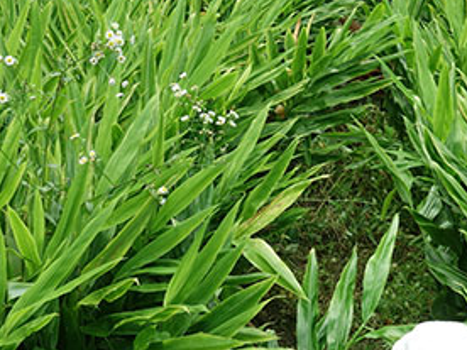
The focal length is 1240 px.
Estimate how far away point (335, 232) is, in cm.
365.0
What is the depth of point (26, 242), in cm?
222.5
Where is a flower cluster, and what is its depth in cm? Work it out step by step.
Location: (200, 110)
Edges: (170, 85), (232, 127)
Apparent size = √((232 − 170)² + (127 − 85)²) = 75 px
Actual size ≈ 17.6 cm
Distance = focal length × actual size ÷ apparent size = 1240 × 17.6 ÷ 75 = 291.0 cm
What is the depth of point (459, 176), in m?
2.976
